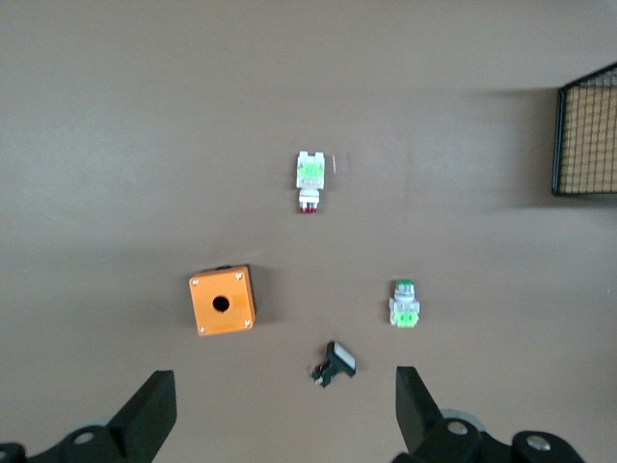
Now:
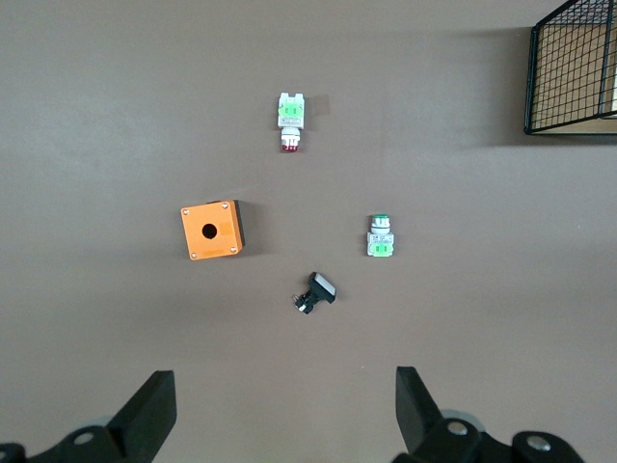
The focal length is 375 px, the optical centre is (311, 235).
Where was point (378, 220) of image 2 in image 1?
[402, 287]
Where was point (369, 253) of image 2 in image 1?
[392, 321]
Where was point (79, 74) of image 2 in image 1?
[77, 127]
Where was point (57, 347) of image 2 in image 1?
[38, 430]
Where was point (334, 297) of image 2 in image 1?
[354, 370]
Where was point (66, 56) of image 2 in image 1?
[62, 108]
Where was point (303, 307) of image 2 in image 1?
[320, 379]
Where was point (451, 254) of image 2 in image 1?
[478, 320]
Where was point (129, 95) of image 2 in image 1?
[132, 150]
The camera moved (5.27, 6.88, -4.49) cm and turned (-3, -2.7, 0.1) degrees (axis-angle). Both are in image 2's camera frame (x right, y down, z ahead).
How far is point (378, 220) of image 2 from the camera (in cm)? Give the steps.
Match in image 1: (402, 287)
Lens distortion: small
Without the rotation = (402, 287) rotated by (3, 2.7, -0.1) degrees = (420, 267)
Disparity in y = 267 - 220 = 47 px
Pixels from centre = 267 - 235 = 32 px
Depth = (focal length × move down - pixels from centre × move ahead) / disparity = (375 × 6.88 - 32 × (-4.49)) / 47 = (2580 - (-143.68)) / 47 = 2723.68 / 47 = 58.0 cm
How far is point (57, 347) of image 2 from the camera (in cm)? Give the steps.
Match in image 1: (38, 430)
Lens distortion: small
Without the rotation = (38, 430) rotated by (3, 2.7, -0.1) degrees = (71, 400)
Disparity in y = 400 - 347 = 53 px
Pixels from centre = 400 - 235 = 165 px
Depth = (focal length × move down - pixels from centre × move ahead) / disparity = (375 × 6.88 - 165 × (-4.49)) / 53 = (2580 - (-740.85)) / 53 = 3320.85 / 53 = 62.7 cm
